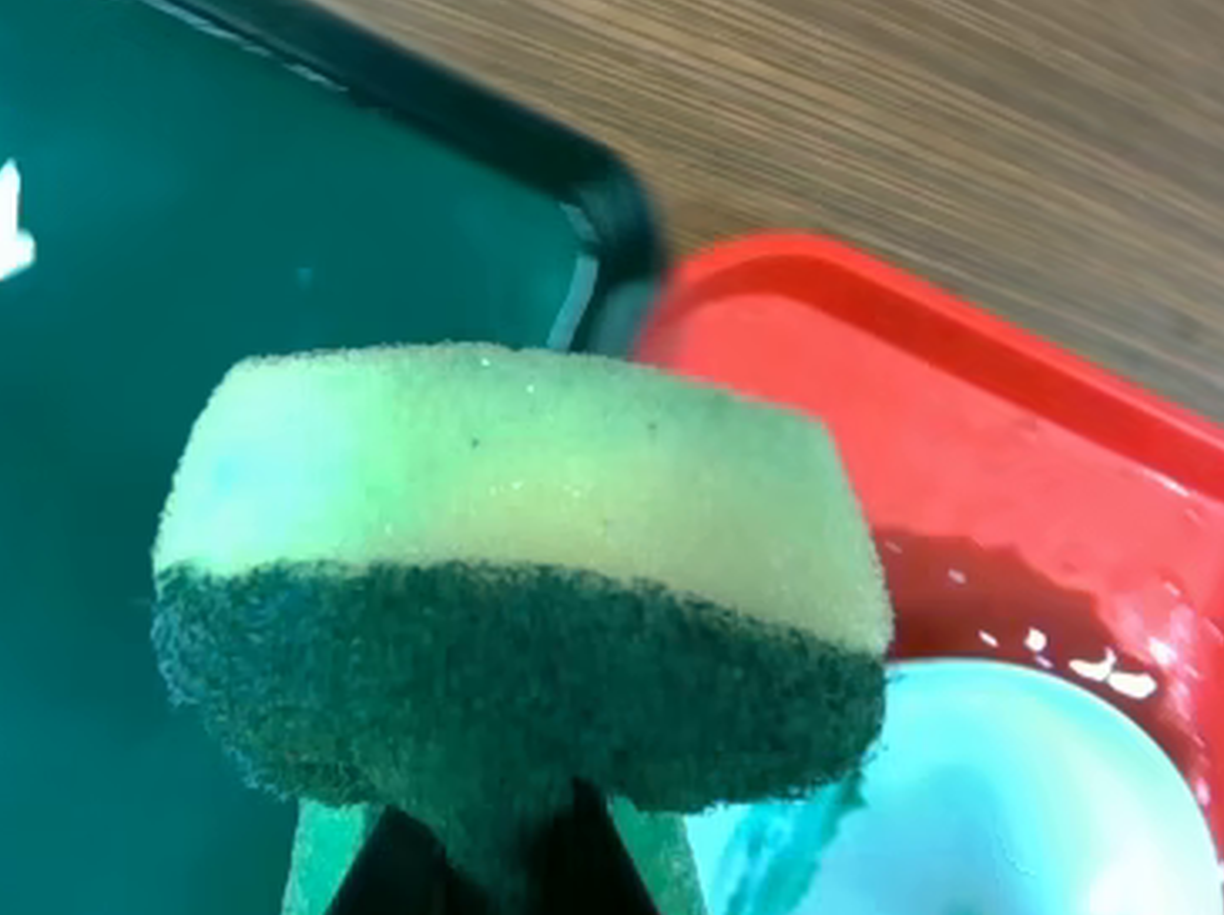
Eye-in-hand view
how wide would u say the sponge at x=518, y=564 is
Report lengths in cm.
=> Approximately 4.0 centimeters.
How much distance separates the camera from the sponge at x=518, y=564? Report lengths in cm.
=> I'd estimate 7.8 centimeters.
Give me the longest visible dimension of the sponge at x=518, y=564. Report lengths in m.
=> Probably 0.058 meters.
